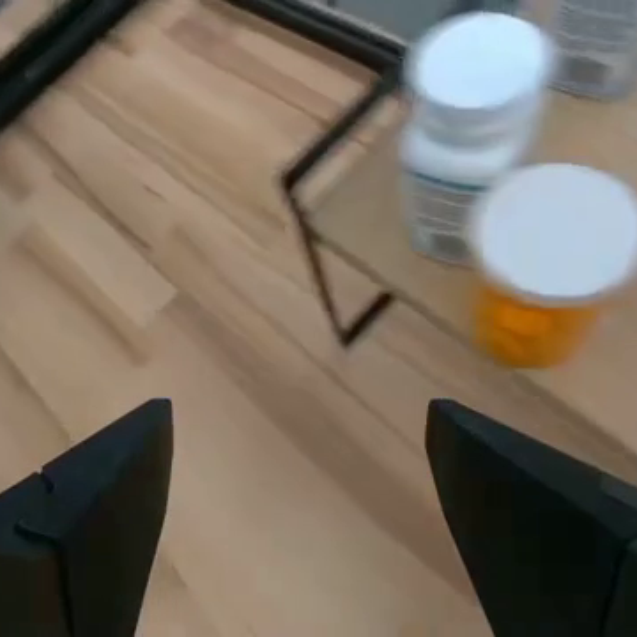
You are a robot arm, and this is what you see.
Prompt: With pixel rows counted downward from the top edge, which has the larger row number, the white bottle at (478, 62) or the white cap at (561, 230)?
Response: the white cap

Prompt: Viewing the camera frame correctly, on which side of the gripper is the white cap at (561, 230), right or left?
Response: right

Prompt: In a per-half count of items, which half's total, left or right, does the white cap at (561, 230) add to?
Response: right

Prompt: Sweeping a ruler's edge top-to-bottom across the picture, which object does it meet first, the white bottle at (478, 62) or the white cap at (561, 230)?
Response: the white bottle

